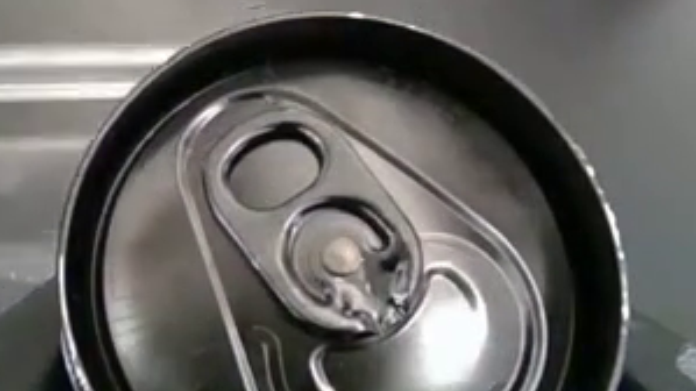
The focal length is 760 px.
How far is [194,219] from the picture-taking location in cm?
7.8

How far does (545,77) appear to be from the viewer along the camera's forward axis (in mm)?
314

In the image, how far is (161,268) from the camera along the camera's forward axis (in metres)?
0.08

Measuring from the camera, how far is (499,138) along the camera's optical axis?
0.09 meters

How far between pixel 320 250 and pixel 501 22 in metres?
0.26

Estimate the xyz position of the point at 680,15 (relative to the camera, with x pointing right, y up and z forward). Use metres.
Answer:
(0.136, 0.076, 0.346)

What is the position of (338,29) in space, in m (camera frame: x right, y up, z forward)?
(-0.001, 0.019, 0.086)

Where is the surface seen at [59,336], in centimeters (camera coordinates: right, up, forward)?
(-3.1, -1.5, 7.6)

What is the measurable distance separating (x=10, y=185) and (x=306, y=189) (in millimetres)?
181

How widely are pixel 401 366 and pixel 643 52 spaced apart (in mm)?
291

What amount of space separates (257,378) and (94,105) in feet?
0.65

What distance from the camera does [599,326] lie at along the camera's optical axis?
0.08 meters

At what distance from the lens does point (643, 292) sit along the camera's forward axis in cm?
29.8

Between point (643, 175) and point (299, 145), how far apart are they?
259 millimetres

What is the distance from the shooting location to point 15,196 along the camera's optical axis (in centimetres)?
22.8

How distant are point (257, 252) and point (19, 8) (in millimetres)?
218

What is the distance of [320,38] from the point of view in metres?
0.09

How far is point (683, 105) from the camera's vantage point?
331mm
